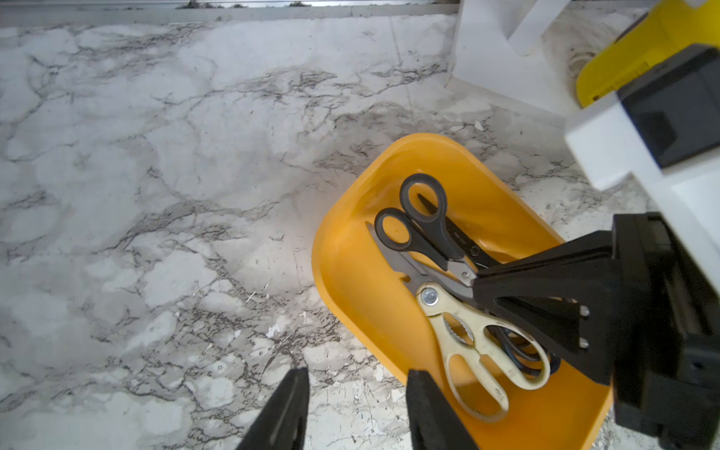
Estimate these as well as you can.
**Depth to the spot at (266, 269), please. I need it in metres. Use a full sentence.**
From where the picture was taken, the spot at (266, 269) is about 0.246 m away.

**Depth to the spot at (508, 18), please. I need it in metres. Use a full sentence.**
From where the picture was taken, the spot at (508, 18) is about 0.333 m away.

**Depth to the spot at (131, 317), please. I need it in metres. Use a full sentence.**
From where the picture was taken, the spot at (131, 317) is about 0.222 m away.

